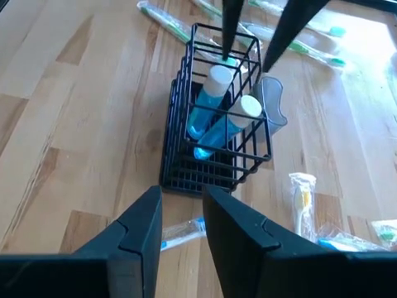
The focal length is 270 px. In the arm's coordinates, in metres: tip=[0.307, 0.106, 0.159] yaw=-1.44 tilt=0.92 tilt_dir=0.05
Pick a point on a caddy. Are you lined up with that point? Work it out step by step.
Caddy: pixel (221, 124)
Spot straight below the gripper: (151, 262)
Error right in the picture ≈ 0.056 m
Error up in the picture ≈ 0.108 m
Picture right, in the arm's axes = (cos(yaw), sin(yaw)) = (cos(-1.44), sin(-1.44)) = (0.130, -0.991)
Picture up, in the arm's axes = (-sin(yaw), cos(yaw)) = (0.991, 0.130)
Move = error right · picture right + error up · picture up = 0.056 · (0.130, -0.991) + 0.108 · (0.991, 0.130) = (0.114, -0.041) m
New position = tip + move = (0.307, 0.106) + (0.114, -0.041) = (0.421, 0.065) m
Distance to move = √(0.114² + (-0.041)²) = 0.121 m
Lined up (within 0.02 m)? 0.121 ≥ 0.02, so no
